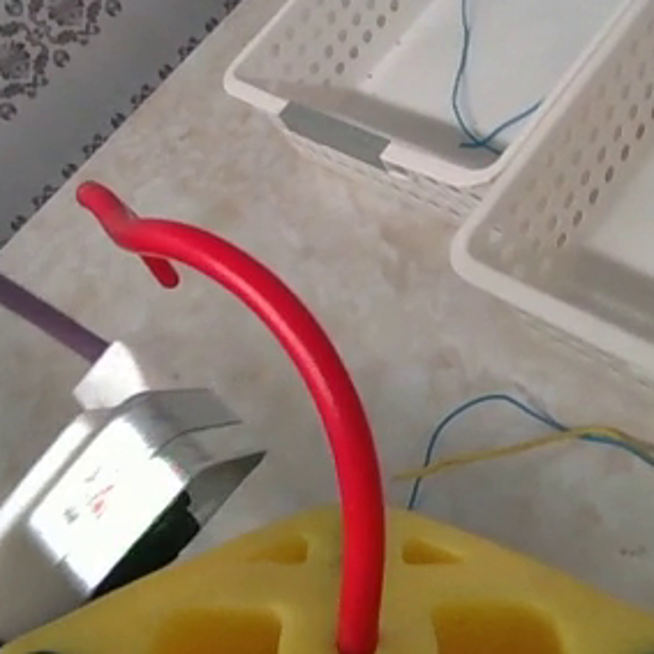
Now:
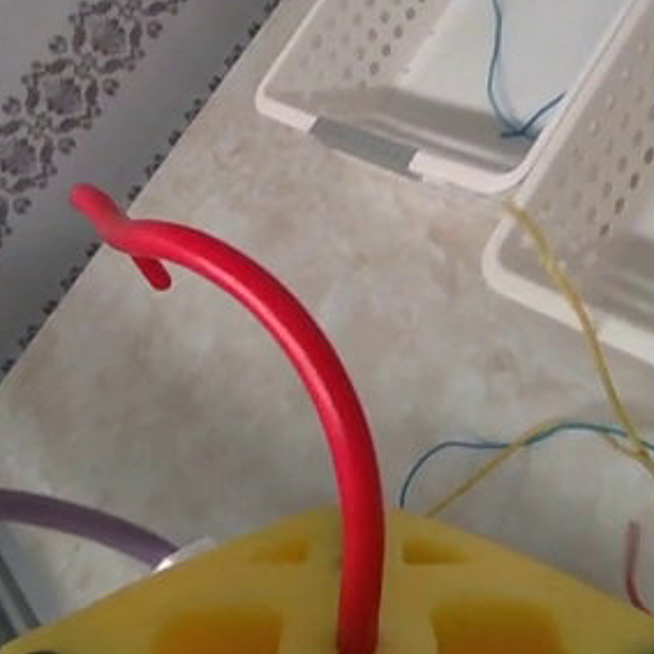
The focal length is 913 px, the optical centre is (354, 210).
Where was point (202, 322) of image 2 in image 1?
[135, 301]
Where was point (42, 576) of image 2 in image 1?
out of view
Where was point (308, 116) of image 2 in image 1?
[278, 100]
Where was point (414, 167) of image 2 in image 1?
[386, 157]
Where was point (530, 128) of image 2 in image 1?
[491, 140]
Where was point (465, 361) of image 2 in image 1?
[410, 356]
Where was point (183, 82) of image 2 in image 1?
[134, 65]
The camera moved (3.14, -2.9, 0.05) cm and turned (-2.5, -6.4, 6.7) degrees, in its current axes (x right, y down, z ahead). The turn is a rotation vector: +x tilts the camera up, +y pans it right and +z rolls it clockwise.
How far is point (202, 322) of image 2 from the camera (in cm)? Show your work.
Match in image 1: (135, 301)
Lens distortion: small
With the camera's turn undone = (135, 301) rotated by (2.5, 6.4, -6.7) degrees = (250, 278)
Disparity in x = 250 - 202 = 48 px
Pixels from centre = 250 - 354 = -104 px
Depth = (focal length * move right - pixels from centre * move ahead) / disparity = (913 * 3.14 - (-104) * 0.05) / 48 = (2866.82 - (-5.2)) / 48 = 2872.02 / 48 = 59.8 cm
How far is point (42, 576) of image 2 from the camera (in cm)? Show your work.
Match in image 1: out of view, so can't triangulate
Depth ~ 56.2 cm
